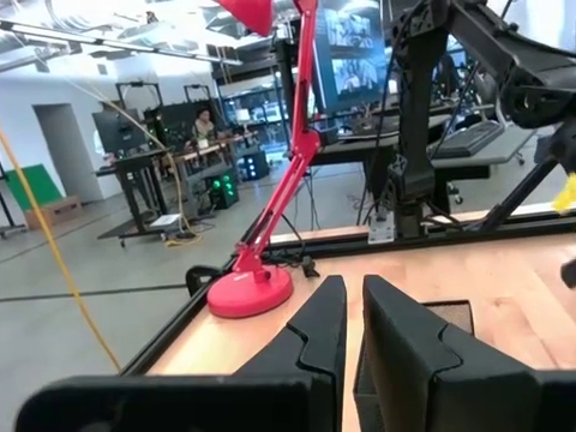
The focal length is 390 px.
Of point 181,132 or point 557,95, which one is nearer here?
point 557,95

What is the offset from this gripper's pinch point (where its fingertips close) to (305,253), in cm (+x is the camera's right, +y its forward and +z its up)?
(1.8, 65.7, -5.4)

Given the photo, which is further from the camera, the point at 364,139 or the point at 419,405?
the point at 364,139

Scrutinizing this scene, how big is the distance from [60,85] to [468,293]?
6467 millimetres

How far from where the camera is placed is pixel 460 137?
1213 mm

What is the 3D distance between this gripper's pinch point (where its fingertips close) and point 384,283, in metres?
0.01

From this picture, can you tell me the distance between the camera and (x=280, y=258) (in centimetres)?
76.7

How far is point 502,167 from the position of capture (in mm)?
1020

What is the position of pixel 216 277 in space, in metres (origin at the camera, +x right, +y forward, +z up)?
(-0.133, 0.740, -0.116)

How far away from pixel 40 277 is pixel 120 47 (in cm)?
295.3

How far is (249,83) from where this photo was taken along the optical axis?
527.7 cm

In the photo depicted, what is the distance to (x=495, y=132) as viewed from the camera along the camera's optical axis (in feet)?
3.97

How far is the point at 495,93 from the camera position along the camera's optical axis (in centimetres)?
41.0

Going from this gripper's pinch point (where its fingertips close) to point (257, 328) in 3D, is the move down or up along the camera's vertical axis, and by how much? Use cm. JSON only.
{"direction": "down", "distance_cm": 14.2}

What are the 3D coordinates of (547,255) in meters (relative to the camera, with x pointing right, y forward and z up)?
(0.403, 0.573, -0.061)

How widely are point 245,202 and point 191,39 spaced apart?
7.421 feet

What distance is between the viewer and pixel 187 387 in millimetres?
36

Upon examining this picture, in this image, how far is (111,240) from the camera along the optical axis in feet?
15.26

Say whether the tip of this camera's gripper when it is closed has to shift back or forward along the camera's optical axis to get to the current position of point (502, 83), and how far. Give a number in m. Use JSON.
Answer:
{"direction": "forward", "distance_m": 0.288}

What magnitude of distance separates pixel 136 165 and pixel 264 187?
65.05 inches

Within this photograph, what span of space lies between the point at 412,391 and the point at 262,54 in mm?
5628

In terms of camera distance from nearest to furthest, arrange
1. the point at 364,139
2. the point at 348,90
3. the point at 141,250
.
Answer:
the point at 364,139
the point at 348,90
the point at 141,250

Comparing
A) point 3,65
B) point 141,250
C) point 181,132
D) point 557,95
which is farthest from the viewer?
point 3,65

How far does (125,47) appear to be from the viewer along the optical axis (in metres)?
5.03

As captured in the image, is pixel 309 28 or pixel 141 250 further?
pixel 141 250

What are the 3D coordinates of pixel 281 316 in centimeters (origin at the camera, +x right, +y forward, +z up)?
(-0.9, 58.4, -15.0)

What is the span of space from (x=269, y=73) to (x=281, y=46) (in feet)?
13.78
